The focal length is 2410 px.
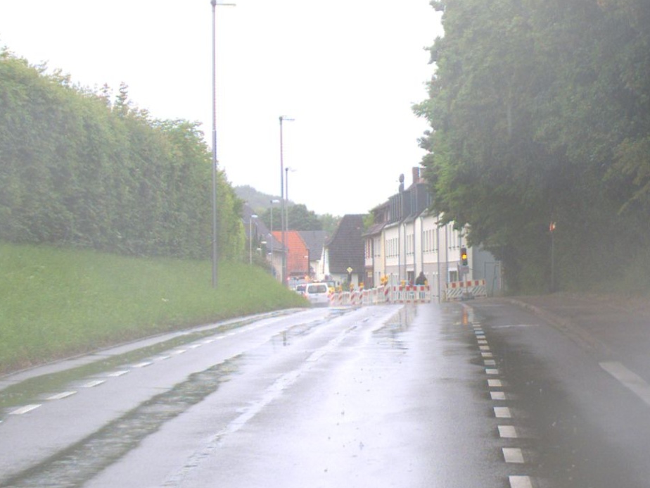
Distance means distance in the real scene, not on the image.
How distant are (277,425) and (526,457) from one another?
3122 millimetres

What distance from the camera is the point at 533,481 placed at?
1429 cm

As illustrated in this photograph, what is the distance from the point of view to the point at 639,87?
39327 mm

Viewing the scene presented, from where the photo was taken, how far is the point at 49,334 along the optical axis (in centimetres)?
2941

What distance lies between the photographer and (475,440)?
1720 cm

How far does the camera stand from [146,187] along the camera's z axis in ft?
203

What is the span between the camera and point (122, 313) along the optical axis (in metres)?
36.6

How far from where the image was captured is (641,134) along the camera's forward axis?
1658 inches

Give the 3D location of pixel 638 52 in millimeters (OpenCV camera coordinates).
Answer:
(4442, -2693, 34059)

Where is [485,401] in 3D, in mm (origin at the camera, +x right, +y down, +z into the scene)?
(1386, 1351, 20869)

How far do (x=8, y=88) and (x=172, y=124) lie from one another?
985 inches

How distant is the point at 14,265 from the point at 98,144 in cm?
1735

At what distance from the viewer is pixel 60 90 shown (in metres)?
47.3

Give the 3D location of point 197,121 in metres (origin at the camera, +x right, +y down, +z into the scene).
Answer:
(-4.04, -3.86, 76.65)

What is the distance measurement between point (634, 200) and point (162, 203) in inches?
690

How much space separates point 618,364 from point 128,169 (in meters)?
33.8

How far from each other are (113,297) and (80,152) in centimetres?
1317

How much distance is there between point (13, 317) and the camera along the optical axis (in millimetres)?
28124
